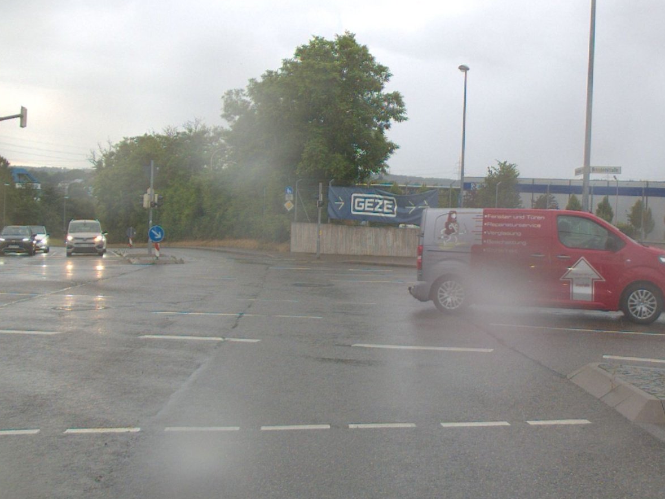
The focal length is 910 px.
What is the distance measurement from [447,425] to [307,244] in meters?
39.5

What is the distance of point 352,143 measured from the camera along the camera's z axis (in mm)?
49575

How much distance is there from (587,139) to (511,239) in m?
4.90

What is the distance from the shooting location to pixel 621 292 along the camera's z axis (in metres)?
15.3

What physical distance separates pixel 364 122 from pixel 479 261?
32907 millimetres

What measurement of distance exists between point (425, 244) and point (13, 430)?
399 inches

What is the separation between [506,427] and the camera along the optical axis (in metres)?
6.97

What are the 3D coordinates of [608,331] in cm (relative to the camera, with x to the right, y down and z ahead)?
(428, 121, 1391)

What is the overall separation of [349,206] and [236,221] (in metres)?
23.2

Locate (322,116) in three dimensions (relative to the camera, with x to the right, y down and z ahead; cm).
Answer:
(-56, -754, 5396)

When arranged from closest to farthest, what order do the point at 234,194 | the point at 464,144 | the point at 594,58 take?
the point at 594,58, the point at 464,144, the point at 234,194

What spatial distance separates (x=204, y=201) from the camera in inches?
3144

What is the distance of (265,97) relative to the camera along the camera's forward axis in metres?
52.5

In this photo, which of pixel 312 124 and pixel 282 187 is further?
pixel 282 187

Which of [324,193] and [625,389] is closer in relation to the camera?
[625,389]

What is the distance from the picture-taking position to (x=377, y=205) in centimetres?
4309

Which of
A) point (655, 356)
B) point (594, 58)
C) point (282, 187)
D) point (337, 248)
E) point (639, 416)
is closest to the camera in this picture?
point (639, 416)

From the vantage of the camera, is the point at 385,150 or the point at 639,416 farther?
the point at 385,150

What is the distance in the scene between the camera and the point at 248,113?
5617 centimetres

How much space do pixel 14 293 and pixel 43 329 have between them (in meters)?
8.35

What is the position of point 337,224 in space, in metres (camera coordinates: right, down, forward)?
(0.24, -1.18, 44.87)

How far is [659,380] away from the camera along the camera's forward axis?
26.8 ft

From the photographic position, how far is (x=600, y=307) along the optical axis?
15349 mm
